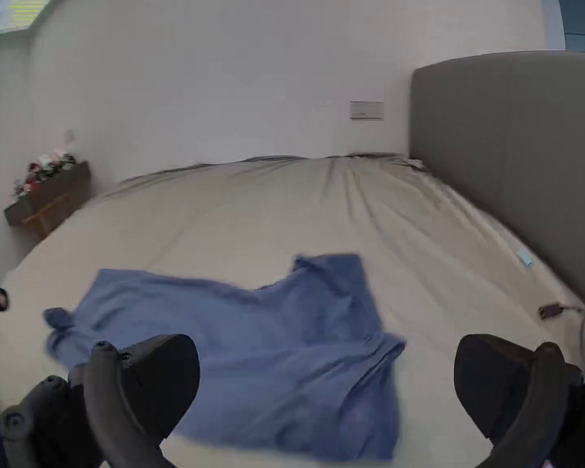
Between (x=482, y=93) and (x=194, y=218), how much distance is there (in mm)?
991

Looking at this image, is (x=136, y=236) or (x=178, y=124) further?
(x=178, y=124)

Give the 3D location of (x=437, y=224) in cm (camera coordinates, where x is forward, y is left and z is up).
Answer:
(53.3, -38.8, 2.6)

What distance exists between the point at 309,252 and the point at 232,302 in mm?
195

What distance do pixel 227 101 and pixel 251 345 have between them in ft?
3.968

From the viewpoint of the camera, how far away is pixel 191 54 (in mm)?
941

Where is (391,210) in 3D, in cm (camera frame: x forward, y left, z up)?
(62.1, -28.5, 6.8)

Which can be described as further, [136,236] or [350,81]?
[350,81]

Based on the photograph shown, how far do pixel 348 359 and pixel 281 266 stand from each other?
0.241 meters

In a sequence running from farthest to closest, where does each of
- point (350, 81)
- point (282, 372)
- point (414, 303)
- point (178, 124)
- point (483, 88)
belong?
1. point (178, 124)
2. point (350, 81)
3. point (483, 88)
4. point (414, 303)
5. point (282, 372)

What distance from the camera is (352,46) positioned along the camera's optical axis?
34.91 inches

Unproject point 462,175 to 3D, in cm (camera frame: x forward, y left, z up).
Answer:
(65.0, -60.1, 21.3)

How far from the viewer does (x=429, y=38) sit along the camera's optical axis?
2.555ft

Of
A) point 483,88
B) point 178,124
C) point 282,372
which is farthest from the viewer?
point 178,124

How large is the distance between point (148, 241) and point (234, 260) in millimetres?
329

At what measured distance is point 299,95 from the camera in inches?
41.62

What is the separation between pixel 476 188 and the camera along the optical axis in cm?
57.4

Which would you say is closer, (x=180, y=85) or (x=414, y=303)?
(x=414, y=303)

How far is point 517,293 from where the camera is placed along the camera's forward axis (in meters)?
0.284

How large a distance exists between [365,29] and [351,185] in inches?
34.66

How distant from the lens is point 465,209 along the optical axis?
1.932 feet

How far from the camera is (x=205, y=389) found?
9.91 inches

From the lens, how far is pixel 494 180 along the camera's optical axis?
0.475 metres
